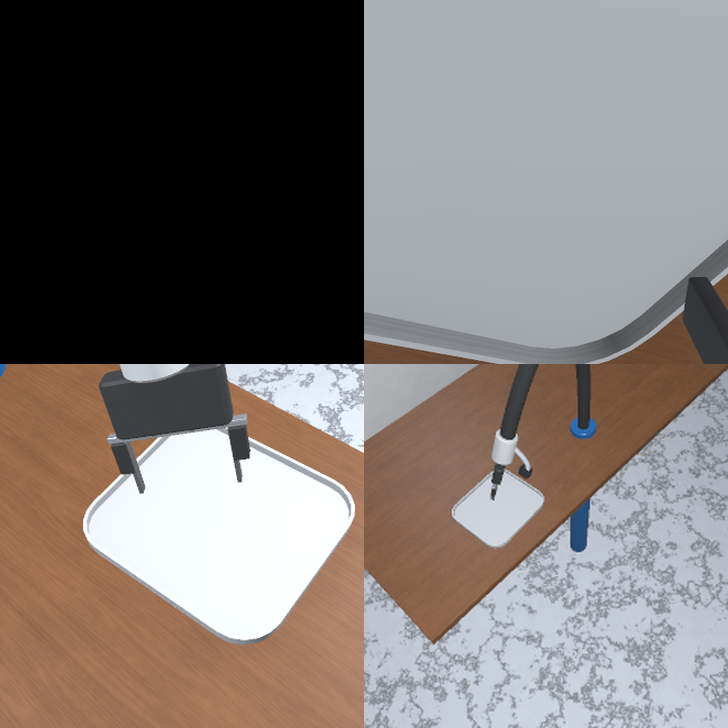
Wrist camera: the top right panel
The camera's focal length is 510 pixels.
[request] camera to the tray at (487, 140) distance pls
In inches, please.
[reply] ~6.3 in
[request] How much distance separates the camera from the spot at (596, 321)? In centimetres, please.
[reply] ~24.0 cm
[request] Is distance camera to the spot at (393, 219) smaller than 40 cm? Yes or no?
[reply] yes
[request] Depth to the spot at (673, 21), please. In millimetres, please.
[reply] ~149 mm
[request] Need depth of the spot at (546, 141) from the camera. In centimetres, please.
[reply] ~16.5 cm
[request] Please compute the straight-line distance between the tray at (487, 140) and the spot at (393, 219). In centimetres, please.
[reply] ~4.3 cm
